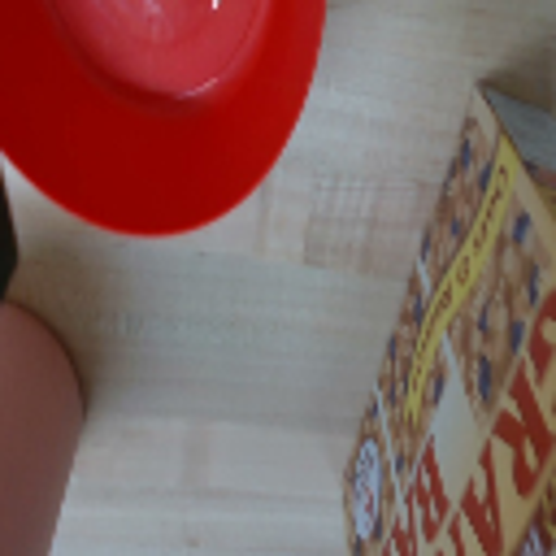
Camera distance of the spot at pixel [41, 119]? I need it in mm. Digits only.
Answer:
178
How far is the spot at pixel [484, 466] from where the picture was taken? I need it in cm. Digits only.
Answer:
15.8
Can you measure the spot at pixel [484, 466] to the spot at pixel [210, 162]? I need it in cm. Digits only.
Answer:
11.1
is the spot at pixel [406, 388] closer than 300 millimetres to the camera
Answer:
yep
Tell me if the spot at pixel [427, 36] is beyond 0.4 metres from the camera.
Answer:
nope
